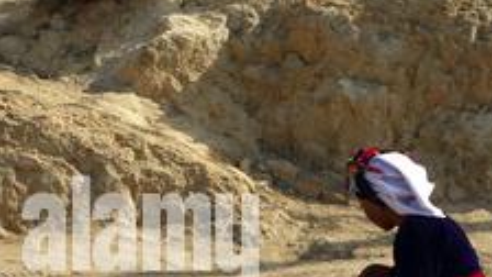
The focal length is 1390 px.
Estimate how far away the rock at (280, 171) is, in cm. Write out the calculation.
Endpoints: (265, 161), (297, 177)
True size ≈ 19.5 cm
Apparent size = √((297 - 265)² + (177 - 161)²) = 36 px
Distance from the camera = focal length · true size / apparent size = 1390 · 19.5 / 36 = 752.9 cm
